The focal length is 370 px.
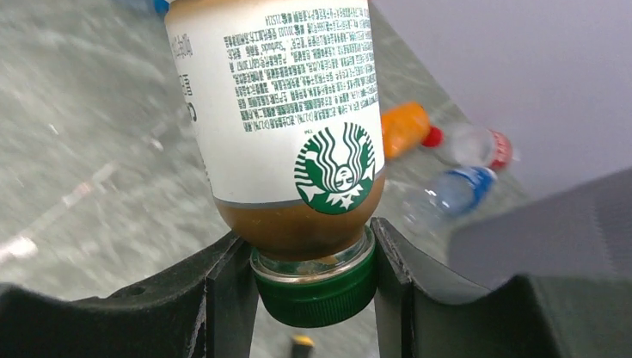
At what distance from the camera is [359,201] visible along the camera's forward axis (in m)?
0.096

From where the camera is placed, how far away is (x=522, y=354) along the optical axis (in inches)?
1.44

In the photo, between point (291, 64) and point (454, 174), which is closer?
point (291, 64)

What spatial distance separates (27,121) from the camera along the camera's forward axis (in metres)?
0.295

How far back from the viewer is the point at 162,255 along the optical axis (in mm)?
318

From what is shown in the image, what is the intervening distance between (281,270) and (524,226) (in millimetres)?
419

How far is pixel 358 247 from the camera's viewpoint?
11.1 cm

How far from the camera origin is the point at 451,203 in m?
0.513

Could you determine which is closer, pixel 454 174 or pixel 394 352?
pixel 394 352

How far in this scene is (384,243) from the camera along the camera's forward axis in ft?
0.357

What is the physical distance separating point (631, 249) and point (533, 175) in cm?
38.5

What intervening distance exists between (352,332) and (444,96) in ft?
1.468

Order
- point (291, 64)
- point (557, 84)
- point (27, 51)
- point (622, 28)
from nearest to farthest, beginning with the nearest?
point (291, 64) → point (27, 51) → point (622, 28) → point (557, 84)

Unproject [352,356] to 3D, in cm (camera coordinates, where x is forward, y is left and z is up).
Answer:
(38.6, -3.9, -18.4)

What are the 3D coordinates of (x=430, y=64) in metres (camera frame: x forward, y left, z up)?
(0.648, -0.203, 0.203)

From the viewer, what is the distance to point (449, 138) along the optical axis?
61.9cm

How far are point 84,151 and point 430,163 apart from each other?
0.447m

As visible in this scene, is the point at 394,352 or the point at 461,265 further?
the point at 461,265

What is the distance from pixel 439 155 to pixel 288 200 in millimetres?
540

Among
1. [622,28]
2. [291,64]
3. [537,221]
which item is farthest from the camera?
[622,28]

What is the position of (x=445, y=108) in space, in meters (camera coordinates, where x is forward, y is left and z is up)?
(0.645, -0.229, 0.123)

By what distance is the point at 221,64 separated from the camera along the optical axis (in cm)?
8.3

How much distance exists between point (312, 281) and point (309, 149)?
4.0 centimetres
